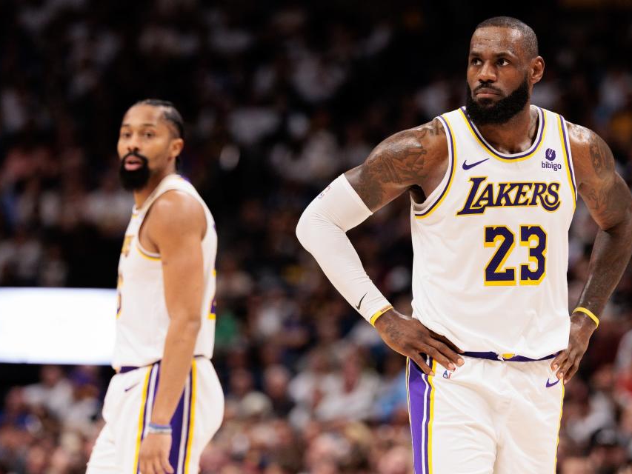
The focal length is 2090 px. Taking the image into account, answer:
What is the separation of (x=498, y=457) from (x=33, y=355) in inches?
893

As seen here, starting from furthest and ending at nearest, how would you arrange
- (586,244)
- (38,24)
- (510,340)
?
(38,24)
(586,244)
(510,340)

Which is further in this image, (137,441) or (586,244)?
(586,244)

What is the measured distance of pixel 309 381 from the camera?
26281mm

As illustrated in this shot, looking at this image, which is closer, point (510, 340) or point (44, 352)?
point (510, 340)

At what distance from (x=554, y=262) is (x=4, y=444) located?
17666mm

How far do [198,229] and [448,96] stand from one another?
2191cm

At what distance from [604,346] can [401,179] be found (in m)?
14.5

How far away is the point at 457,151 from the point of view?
986cm

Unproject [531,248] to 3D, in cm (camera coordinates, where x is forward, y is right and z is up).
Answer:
(983, 101, -5)

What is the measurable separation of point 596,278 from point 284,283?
19.8 meters

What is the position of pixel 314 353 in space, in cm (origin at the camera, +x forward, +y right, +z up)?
(2692, -2, -150)

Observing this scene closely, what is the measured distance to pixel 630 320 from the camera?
24119mm

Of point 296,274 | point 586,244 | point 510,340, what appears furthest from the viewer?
point 296,274

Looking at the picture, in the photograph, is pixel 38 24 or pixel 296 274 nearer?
pixel 296 274

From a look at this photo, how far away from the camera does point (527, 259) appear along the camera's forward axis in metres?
9.82

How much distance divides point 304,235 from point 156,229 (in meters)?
1.32

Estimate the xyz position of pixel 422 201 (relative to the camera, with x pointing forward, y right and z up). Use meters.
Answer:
(10.18, 0.52, 0.17)

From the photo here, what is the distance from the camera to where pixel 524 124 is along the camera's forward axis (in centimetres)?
1014

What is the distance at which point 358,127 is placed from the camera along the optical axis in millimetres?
33908

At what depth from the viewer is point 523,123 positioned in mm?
10128

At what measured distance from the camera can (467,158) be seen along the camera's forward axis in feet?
32.4

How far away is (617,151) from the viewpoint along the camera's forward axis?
95.5ft
